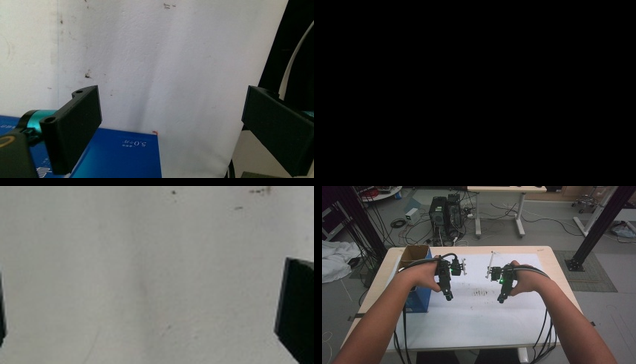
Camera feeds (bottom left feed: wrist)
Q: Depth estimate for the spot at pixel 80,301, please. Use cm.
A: That's 22.8 centimeters.
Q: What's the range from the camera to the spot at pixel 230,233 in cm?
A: Estimated at 22.9 centimeters.
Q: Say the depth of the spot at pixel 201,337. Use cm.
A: Roughly 24.4 centimeters from the viewpoint.
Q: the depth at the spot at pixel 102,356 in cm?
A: About 24.0 centimeters from the camera.
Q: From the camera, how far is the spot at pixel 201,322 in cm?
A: Roughly 24.1 centimeters from the viewpoint.
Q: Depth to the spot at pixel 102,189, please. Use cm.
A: Approximately 21.3 centimeters.
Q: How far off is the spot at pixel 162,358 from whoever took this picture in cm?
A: 24.5 centimeters, roughly.
